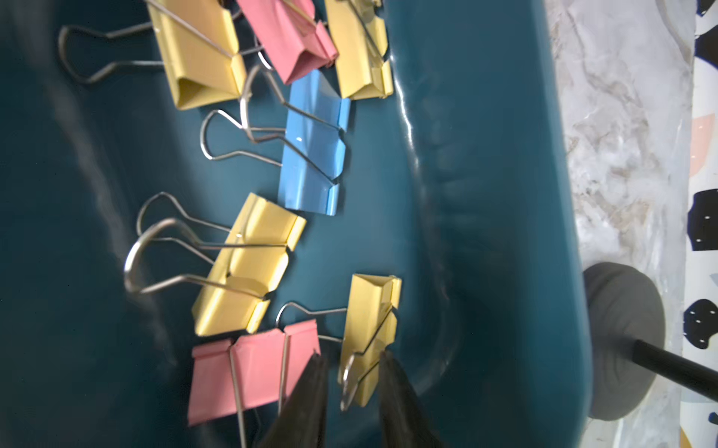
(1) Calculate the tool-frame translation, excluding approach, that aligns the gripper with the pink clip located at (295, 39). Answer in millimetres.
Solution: Shift 22 millimetres left and 102 millimetres up.
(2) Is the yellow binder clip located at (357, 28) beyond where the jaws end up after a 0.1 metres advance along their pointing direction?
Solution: no
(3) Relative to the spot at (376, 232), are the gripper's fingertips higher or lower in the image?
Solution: The gripper's fingertips are lower in the image.
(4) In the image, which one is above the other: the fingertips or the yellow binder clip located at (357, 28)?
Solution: The yellow binder clip located at (357, 28) appears above the fingertips in the image.
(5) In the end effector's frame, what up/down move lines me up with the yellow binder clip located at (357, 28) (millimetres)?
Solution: Move the gripper 108 millimetres up.
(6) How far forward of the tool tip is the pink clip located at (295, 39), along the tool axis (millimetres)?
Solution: 47 millimetres more.
